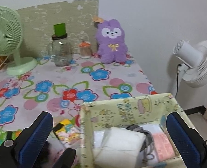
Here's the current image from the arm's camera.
camera-to-pixel (40, 32) distance ... 64.8 centimeters.
depth order pixel (197, 85) vs pixel (11, 99) - farther ... Pixel (197, 85).
measured distance pixel (27, 79) to pixel (103, 119) ... 40.2 centimeters.
measured depth of pixel (22, 118) ... 35.9 centimeters.
nearer item, pixel (103, 119) vs pixel (27, 79) ... Pixel (103, 119).
direct distance pixel (11, 99)–pixel (127, 146) ... 42.3 centimeters.
pixel (127, 146) camera distance ... 22.9 centimeters.
